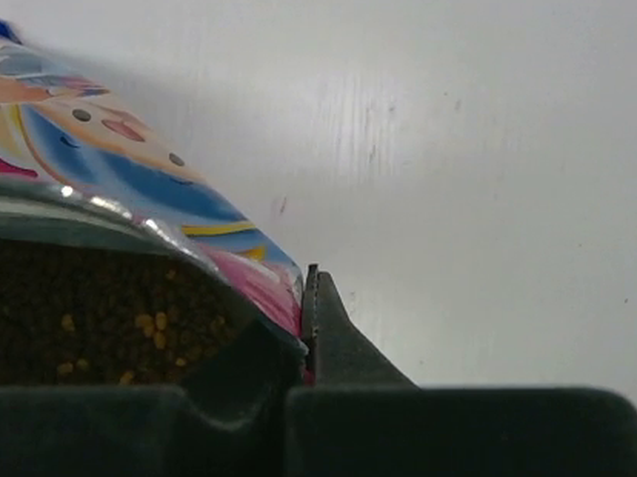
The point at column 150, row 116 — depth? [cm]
37.5

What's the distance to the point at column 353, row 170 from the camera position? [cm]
40.2

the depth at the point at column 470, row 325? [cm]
43.7

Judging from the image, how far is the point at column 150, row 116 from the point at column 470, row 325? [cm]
26.3

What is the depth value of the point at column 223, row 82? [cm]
37.8

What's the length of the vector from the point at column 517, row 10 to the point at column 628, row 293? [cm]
22.8

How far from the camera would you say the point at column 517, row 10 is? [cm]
40.2

